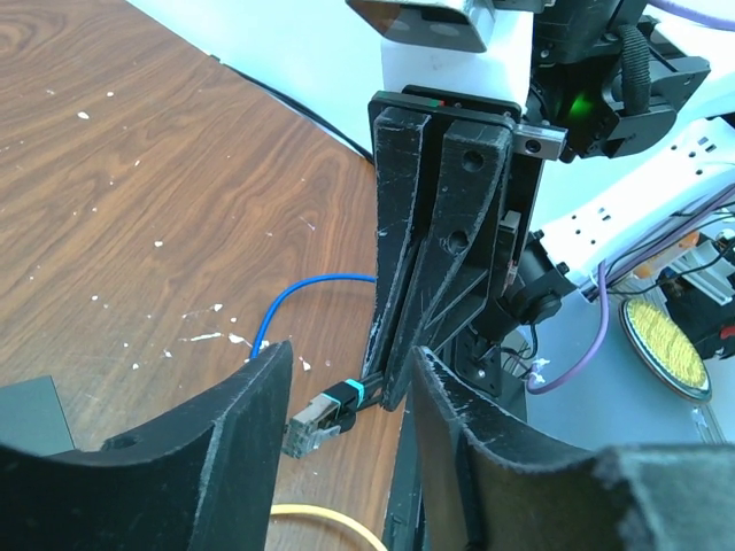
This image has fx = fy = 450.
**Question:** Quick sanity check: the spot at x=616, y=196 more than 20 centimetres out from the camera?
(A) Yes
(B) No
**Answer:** A

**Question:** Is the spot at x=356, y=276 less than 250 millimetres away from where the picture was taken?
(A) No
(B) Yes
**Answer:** A

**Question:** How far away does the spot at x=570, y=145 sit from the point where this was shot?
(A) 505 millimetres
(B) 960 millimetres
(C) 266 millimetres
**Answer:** C

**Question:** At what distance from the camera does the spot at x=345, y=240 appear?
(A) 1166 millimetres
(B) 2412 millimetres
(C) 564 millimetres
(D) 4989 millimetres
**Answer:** C

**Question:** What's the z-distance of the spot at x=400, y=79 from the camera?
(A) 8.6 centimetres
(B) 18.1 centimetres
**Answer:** B

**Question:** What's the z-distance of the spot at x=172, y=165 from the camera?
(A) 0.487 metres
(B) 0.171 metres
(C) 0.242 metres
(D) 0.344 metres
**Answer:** A

